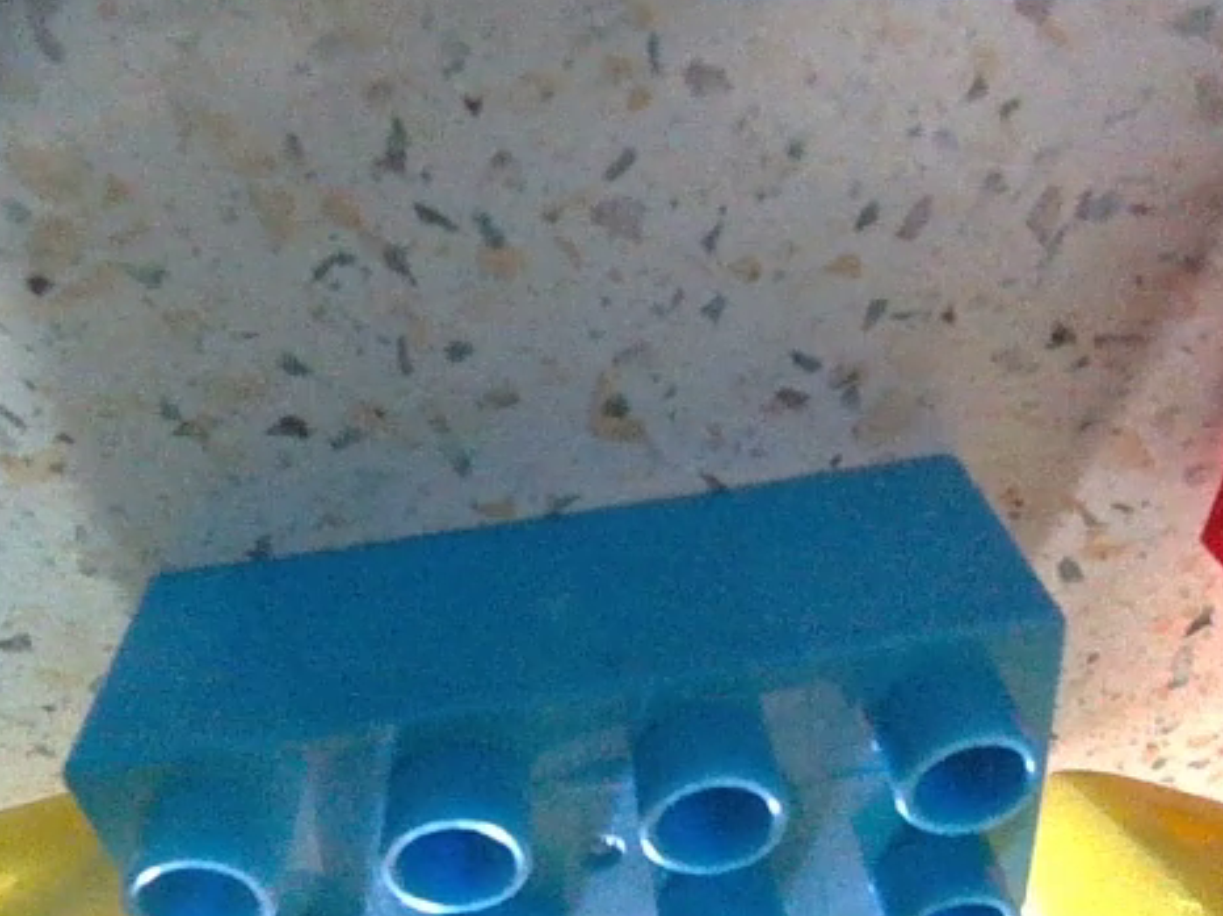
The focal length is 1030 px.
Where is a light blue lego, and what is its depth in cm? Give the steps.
Pixel: (478, 772)
Edges: (106, 842), (1053, 697)
Apparent size = sqrt((1053 - 106)^2 + (842 - 697)^2) = 958 px
True size: about 6.3 cm
Depth = focal length * true size / apparent size = 1030 * 6.3 / 958 = 6.8 cm
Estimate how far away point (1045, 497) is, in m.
0.08
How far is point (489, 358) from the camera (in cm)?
7.1
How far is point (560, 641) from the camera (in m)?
0.07
